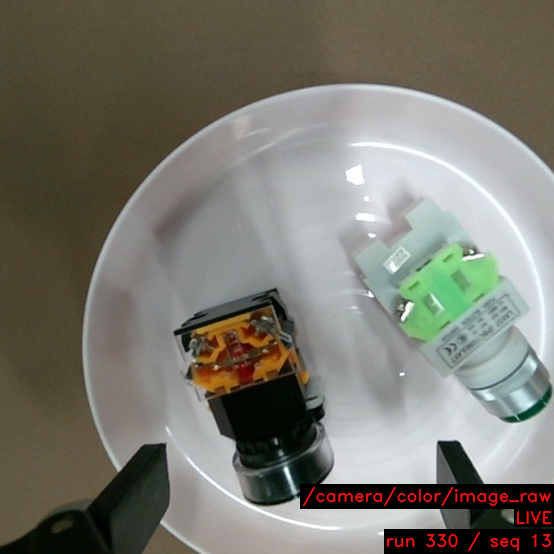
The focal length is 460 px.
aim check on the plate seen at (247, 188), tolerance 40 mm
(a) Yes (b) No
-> (b) No
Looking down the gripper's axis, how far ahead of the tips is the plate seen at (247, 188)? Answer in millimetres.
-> 5 mm.
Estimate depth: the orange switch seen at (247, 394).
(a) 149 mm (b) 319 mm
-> (a) 149 mm
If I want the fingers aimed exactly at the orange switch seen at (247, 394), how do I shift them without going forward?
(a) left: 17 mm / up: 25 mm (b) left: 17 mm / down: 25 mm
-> (a) left: 17 mm / up: 25 mm
